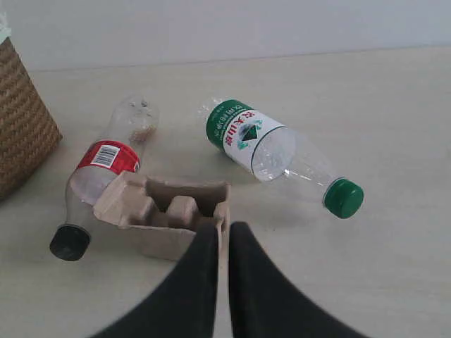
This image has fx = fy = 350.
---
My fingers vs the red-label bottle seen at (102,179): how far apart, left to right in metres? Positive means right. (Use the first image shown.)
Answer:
-0.121
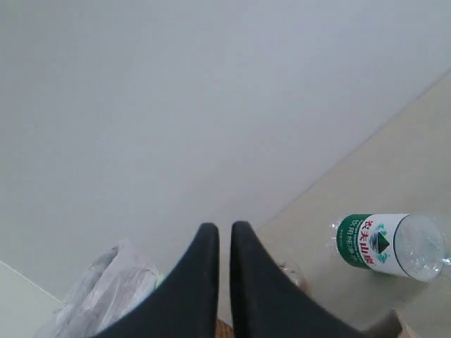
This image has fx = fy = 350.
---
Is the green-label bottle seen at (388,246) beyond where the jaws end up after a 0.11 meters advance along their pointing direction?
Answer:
yep
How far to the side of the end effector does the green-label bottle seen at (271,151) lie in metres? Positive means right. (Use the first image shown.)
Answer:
+0.053
